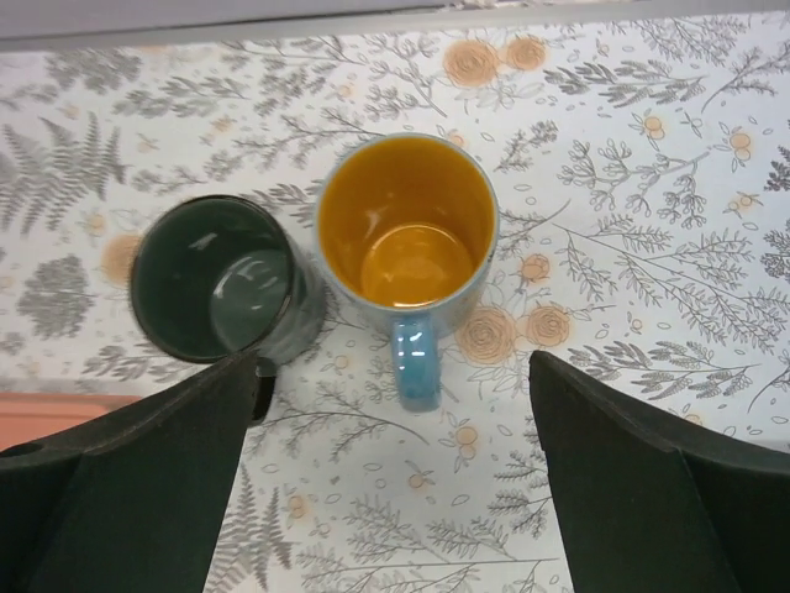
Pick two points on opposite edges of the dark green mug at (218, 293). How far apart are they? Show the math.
Real size ≈ 8.7 cm
Edge pixels: (153, 342), (290, 240)
Size in the image = √((290 − 153)² + (342 − 240)²) = 171 px
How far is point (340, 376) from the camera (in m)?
0.321
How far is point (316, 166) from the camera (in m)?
0.352
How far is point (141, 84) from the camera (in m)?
0.381
